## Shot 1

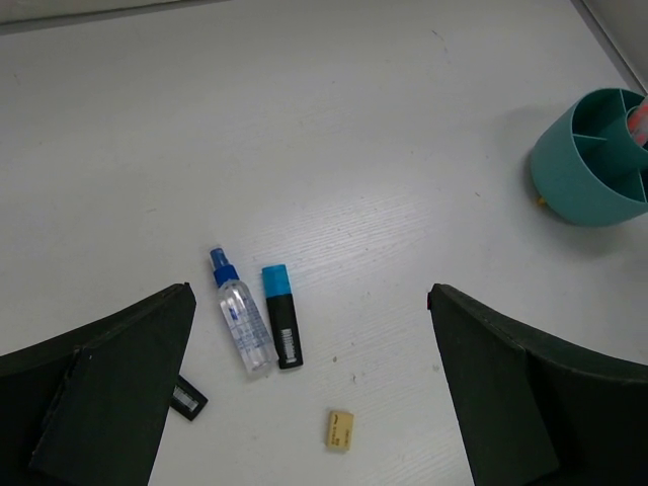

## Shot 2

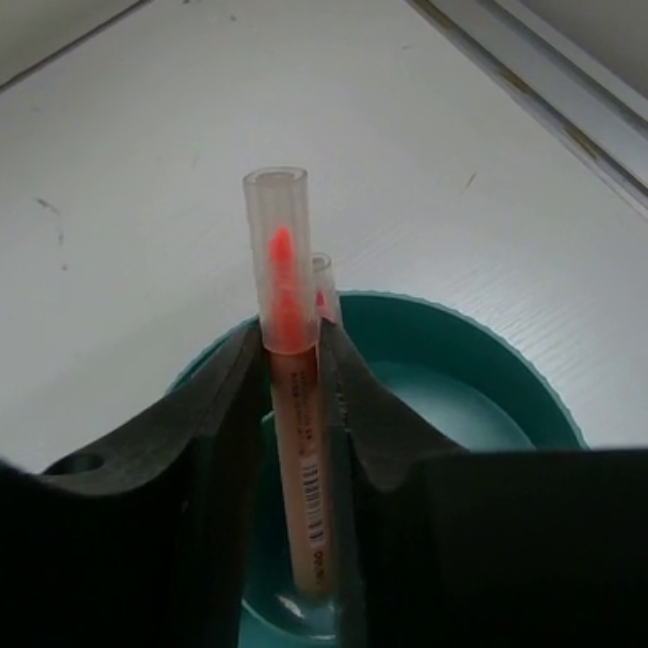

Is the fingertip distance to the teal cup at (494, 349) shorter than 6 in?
yes
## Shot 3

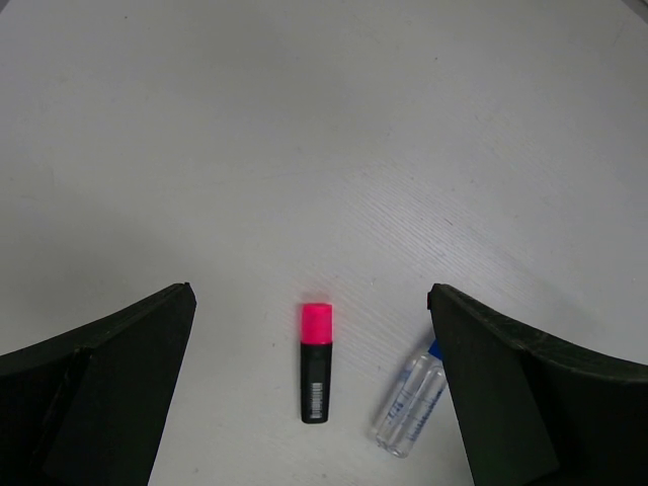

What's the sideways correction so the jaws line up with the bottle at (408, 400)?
right 3.1 in
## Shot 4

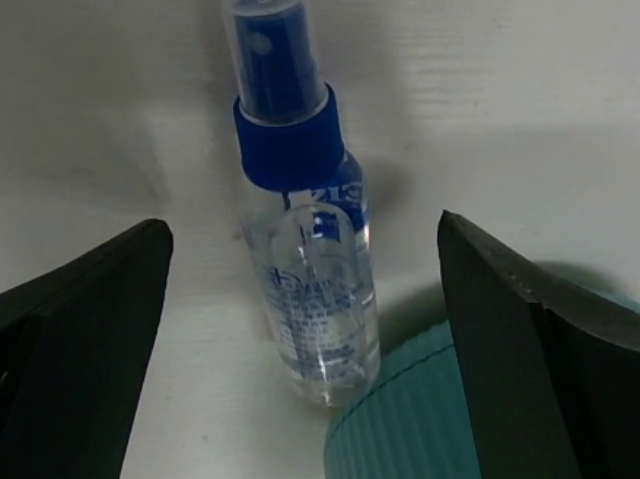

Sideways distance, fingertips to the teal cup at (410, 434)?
right 1.2 in
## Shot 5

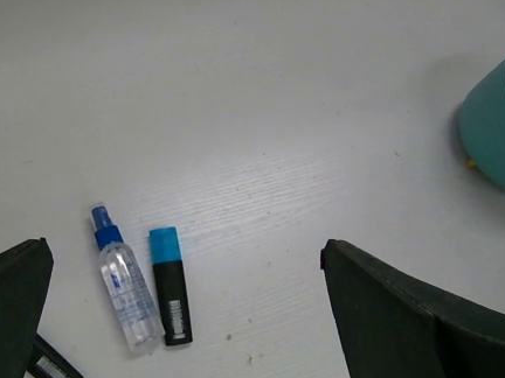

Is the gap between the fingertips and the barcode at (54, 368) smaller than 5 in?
no
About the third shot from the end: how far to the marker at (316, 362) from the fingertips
8.1 in
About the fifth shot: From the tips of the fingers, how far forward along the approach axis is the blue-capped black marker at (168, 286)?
4.5 in
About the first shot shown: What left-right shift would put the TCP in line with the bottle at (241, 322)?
left 3.1 in
